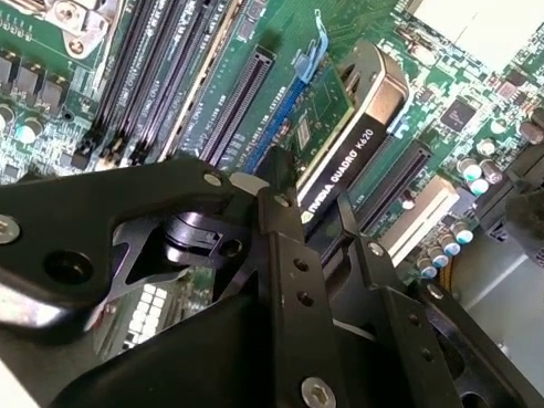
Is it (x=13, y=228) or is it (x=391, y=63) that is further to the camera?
(x=391, y=63)

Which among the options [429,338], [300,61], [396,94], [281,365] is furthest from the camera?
[300,61]

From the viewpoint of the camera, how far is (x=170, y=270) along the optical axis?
0.346 feet

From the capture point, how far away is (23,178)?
0.688 feet

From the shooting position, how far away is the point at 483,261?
0.696 feet

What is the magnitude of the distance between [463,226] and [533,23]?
0.094m

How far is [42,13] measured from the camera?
0.549 ft

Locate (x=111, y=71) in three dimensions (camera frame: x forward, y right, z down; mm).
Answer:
(181, -66, -55)

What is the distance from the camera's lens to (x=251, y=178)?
0.431ft

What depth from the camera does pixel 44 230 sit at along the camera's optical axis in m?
0.070

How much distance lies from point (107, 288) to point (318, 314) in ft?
0.121

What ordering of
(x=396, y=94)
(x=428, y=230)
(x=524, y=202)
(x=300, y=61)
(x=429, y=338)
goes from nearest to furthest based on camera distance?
(x=429, y=338)
(x=396, y=94)
(x=524, y=202)
(x=300, y=61)
(x=428, y=230)

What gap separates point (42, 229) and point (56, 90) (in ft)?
0.430

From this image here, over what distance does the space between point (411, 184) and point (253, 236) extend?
4.92 inches

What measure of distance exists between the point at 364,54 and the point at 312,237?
0.198ft

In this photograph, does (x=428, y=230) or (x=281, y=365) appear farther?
(x=428, y=230)

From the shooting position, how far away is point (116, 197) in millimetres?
86

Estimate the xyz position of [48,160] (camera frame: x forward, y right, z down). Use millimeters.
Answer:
(205, -104, -20)

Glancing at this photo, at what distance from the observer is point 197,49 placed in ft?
0.576

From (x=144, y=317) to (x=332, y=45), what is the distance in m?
0.151

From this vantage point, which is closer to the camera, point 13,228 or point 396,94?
point 13,228

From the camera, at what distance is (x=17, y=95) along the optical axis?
18.8 centimetres

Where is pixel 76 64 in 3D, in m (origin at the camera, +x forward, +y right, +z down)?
(0.181, -0.080, -0.057)
